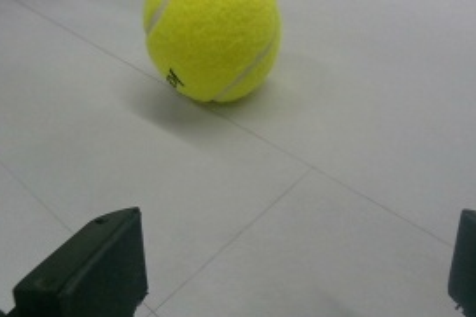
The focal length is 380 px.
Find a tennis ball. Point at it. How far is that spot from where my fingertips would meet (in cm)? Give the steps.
Where the fingertips would meet: at (291, 232), depth ≈ 11.2 cm
Tennis ball: at (212, 37), depth ≈ 16.0 cm
Ahead = object depth − fingertip depth = 16.0 − 11.2 = 4.8 cm
Right of the fingertips ≈ -3.0 cm
Down from the fingertips ≈ -7.9 cm
Straight-line distance = √(ahead² + right² + down²) = √(4.8² + (-3.0)² + (-7.9)²) = 9.7 cm
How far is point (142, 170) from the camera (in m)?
0.173
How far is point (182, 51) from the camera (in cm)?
16.4
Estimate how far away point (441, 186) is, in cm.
16.7
